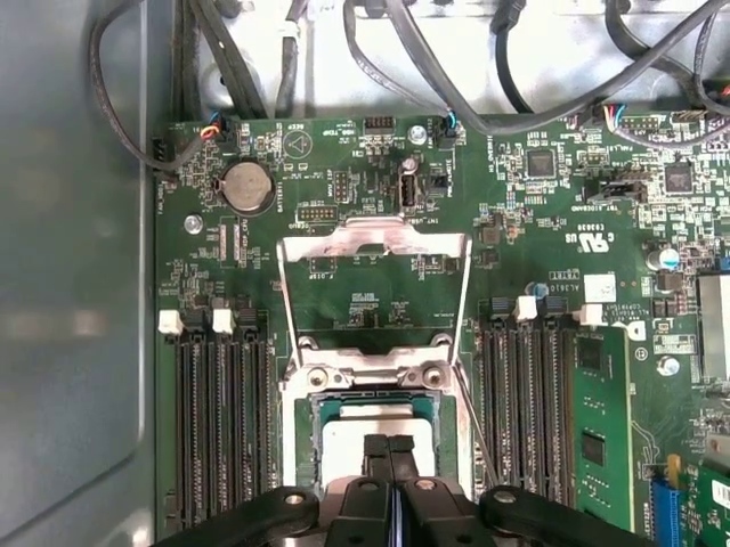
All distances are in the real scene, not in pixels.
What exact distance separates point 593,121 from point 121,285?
19.6 cm

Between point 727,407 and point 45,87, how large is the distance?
0.269 meters

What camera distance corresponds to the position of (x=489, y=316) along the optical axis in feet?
0.589

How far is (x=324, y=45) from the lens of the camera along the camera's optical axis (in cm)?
20.8

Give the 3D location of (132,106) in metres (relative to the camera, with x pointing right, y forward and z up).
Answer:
(-0.090, 0.176, 0.068)

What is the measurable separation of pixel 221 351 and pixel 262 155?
0.083 metres

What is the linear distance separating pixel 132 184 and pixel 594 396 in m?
0.193

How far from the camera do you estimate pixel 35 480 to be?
4.78 inches

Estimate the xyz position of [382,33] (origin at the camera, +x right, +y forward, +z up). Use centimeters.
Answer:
(0.9, 20.5, 11.2)

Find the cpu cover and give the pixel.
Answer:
[376, 242]

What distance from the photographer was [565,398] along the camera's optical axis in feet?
0.589

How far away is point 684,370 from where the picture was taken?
18.5 centimetres

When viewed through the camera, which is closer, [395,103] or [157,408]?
[157,408]

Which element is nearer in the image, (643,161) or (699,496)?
(699,496)

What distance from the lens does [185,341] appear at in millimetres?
179

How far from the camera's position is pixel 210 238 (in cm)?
18.8

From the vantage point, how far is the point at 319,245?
14.1 cm
